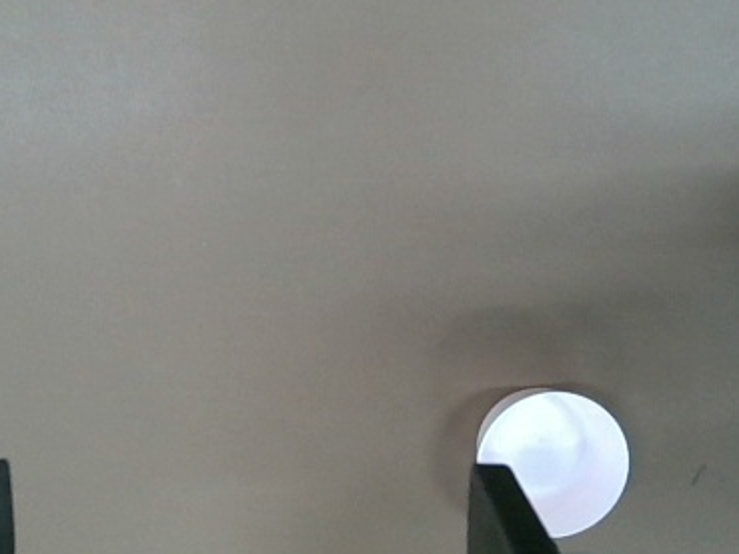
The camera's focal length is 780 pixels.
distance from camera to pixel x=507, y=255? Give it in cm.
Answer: ~63.5 cm.
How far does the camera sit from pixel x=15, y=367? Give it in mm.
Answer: ~611 mm.
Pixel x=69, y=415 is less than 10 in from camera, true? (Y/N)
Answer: N.
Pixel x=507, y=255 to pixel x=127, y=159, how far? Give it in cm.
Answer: ~31.1 cm.
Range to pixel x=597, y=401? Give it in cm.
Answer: ~66.9 cm.
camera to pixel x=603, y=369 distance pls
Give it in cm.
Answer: ~66.3 cm.
